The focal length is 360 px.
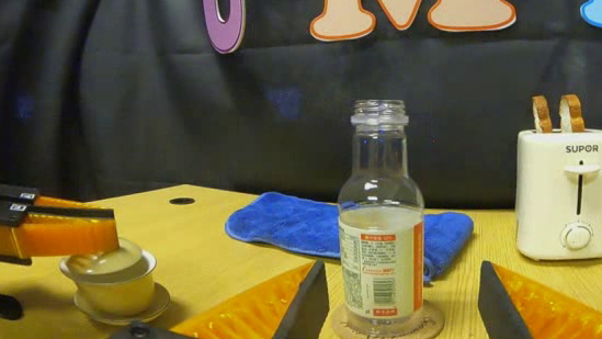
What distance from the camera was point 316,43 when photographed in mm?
647

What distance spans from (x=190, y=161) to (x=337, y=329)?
723 mm

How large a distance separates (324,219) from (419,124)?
256 millimetres

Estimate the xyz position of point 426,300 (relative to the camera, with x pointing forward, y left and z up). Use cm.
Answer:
(29.9, -10.8, -14.5)

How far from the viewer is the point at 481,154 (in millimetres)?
540

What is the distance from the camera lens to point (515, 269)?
330mm

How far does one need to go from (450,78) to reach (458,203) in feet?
0.855

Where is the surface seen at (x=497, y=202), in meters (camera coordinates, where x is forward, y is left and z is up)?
(0.554, -0.343, -0.078)

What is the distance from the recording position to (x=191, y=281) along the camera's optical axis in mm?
379

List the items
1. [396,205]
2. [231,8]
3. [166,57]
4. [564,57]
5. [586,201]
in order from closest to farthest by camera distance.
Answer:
1. [396,205]
2. [586,201]
3. [564,57]
4. [231,8]
5. [166,57]

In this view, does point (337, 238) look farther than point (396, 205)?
Yes

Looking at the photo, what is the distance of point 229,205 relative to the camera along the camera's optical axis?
0.728 m

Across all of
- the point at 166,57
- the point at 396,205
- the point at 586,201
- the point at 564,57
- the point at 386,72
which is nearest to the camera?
the point at 396,205

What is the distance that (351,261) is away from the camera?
240mm

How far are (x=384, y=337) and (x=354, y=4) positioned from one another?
604 mm

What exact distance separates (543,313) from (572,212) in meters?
0.282

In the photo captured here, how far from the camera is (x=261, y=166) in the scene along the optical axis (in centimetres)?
78.5

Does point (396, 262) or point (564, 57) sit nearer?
point (396, 262)

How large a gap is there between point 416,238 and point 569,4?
534 millimetres

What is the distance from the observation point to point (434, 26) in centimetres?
52.3

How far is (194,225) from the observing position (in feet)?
1.956

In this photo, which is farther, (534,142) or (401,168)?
(534,142)

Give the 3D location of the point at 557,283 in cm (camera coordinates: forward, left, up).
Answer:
(27.3, -24.6, -14.9)
